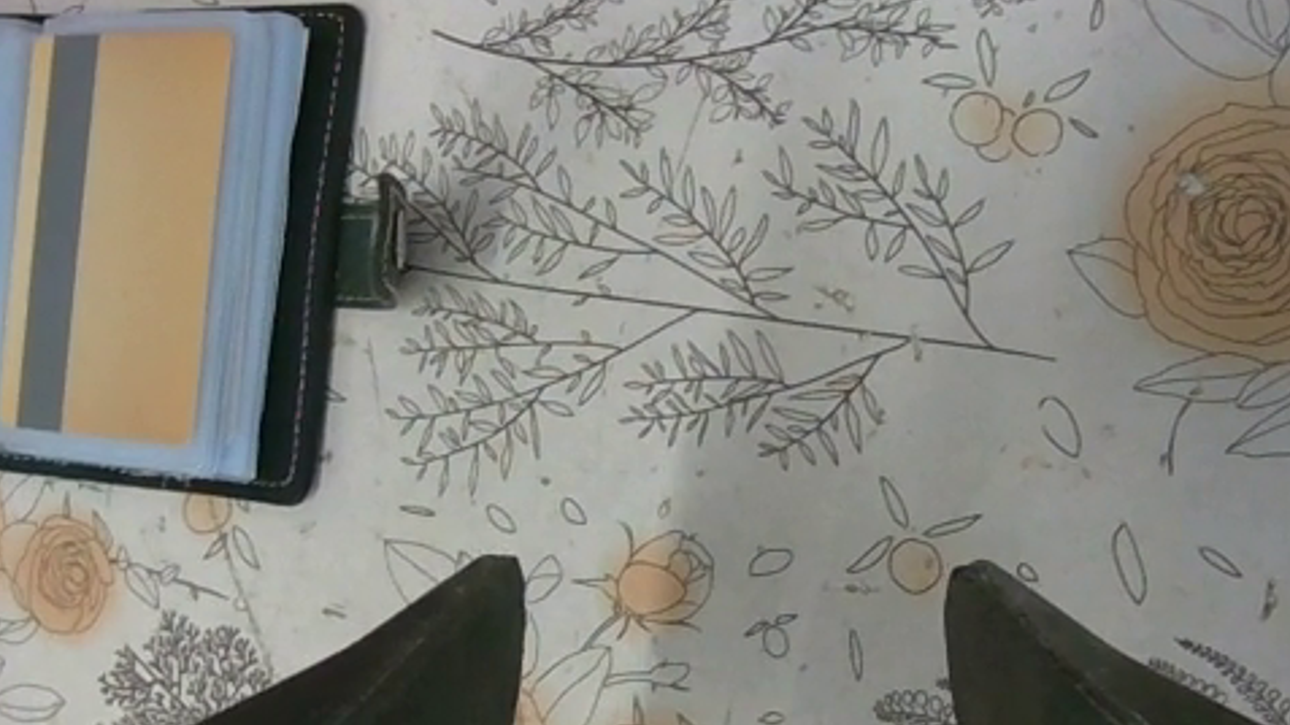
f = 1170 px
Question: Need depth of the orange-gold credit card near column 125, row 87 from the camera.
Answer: 245 mm, roughly.

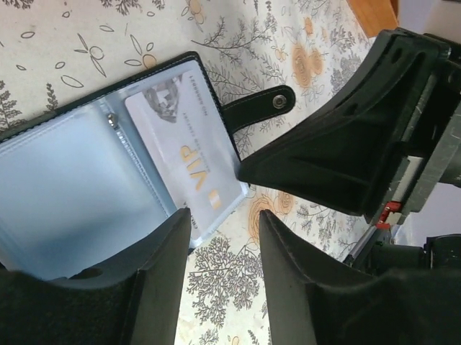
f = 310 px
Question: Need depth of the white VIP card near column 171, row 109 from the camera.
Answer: 172 mm, roughly.

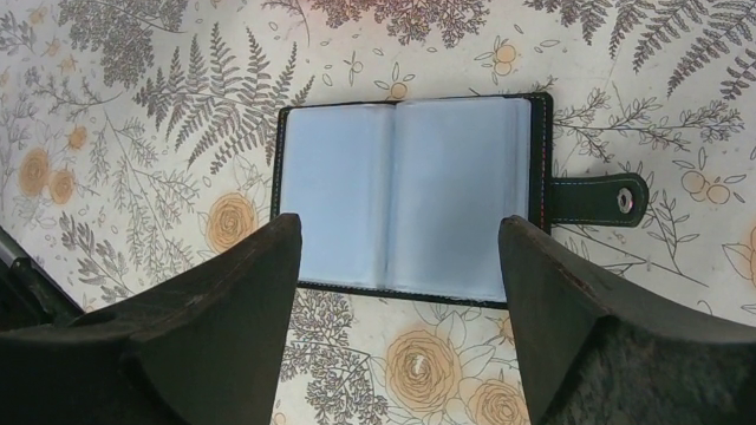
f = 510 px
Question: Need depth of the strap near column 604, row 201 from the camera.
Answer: 225 mm, roughly.

